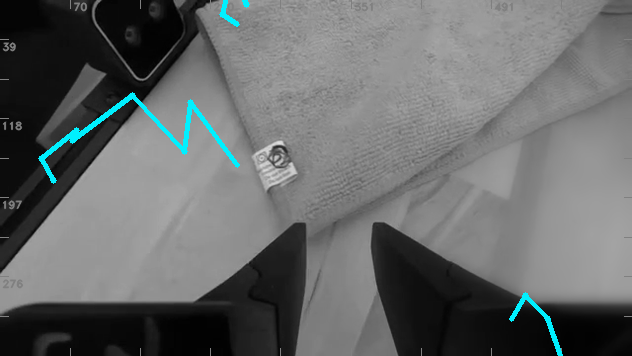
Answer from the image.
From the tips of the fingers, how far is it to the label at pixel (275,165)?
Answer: About 2.3 inches
